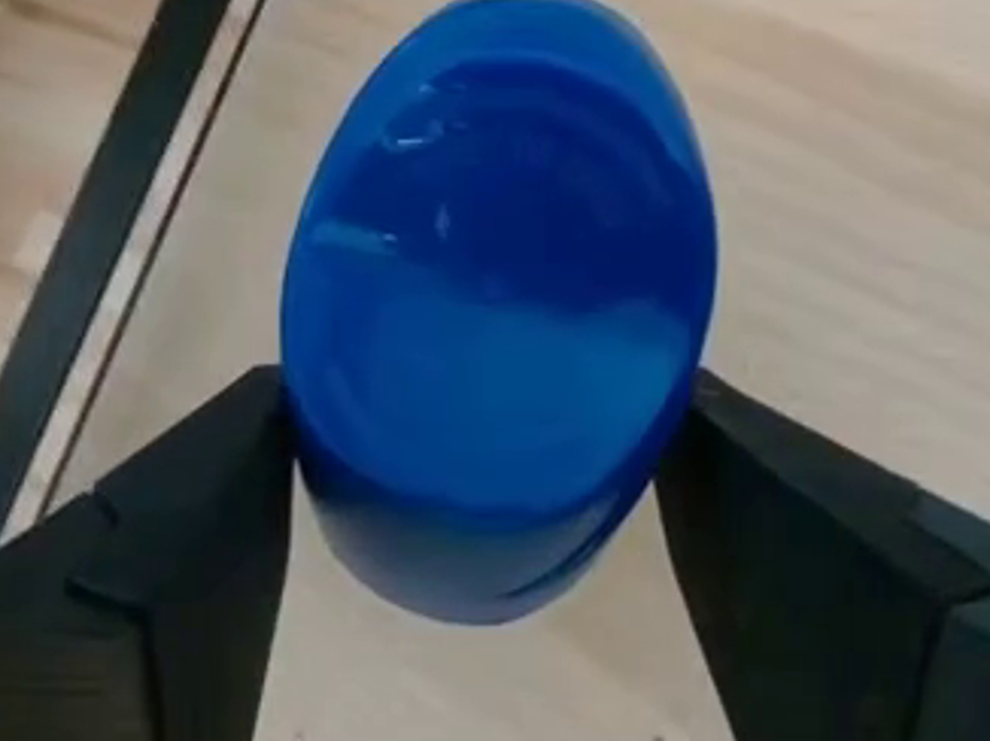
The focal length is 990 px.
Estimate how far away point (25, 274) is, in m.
0.360
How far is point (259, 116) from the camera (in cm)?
19.5
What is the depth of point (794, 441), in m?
0.084
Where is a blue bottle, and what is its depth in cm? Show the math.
Pixel: (502, 247)
Endpoints: (294, 248), (697, 360)
Size in the image = √((697 - 294)² + (360 - 248)²) = 418 px
Actual size ≈ 3.9 cm
Distance from the camera = focal length · actual size / size in the image = 990 · 3.9 / 418 = 9.2 cm
